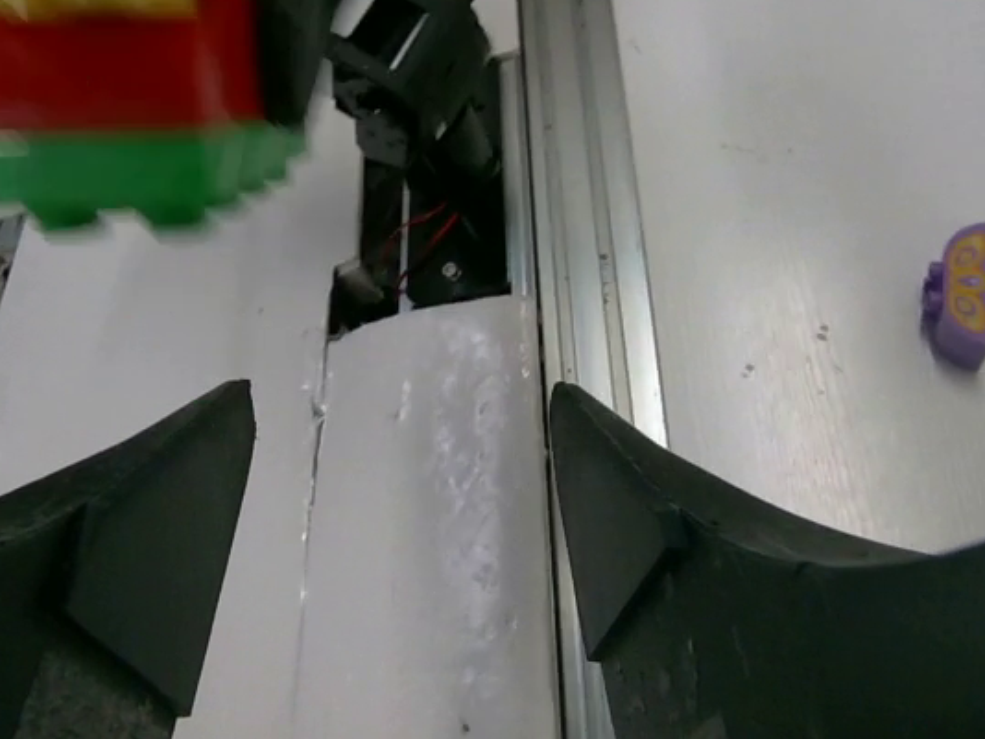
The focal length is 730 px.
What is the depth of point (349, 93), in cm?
40.2
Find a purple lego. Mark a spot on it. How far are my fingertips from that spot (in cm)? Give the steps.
Where the fingertips would meet: at (399, 399), depth ≈ 14.9 cm
Purple lego: at (958, 284), depth ≈ 32.7 cm
Forward = object depth − fingertip depth = 32.7 − 14.9 = 17.8 cm
Right of the fingertips ≈ 24.8 cm
Down from the fingertips ≈ -2.9 cm
Distance = √(forward² + right² + down²) = √(17.8² + 24.8² + (-2.9)²) = 30.7 cm
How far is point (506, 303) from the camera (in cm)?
44.5
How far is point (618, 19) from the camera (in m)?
0.522
